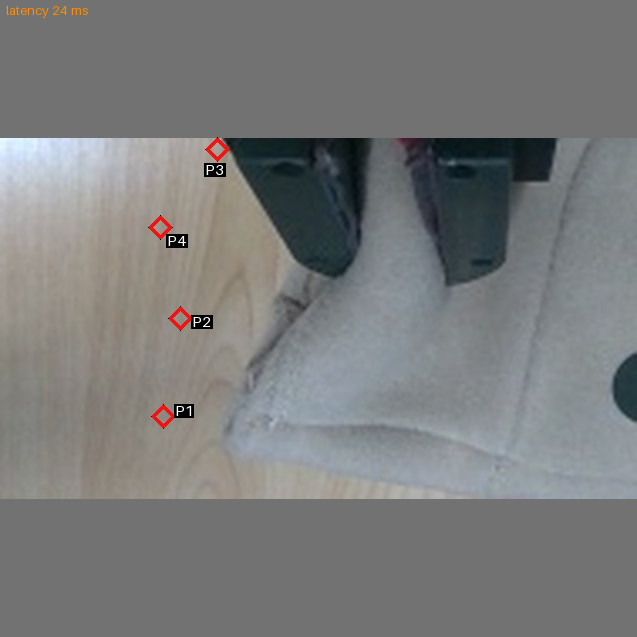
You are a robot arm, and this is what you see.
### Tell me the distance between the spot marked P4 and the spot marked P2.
around 36 mm

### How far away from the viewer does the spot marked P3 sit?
around 242 mm

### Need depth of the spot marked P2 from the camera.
around 275 mm

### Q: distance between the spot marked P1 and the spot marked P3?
around 109 mm

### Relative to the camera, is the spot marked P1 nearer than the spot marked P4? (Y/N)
N

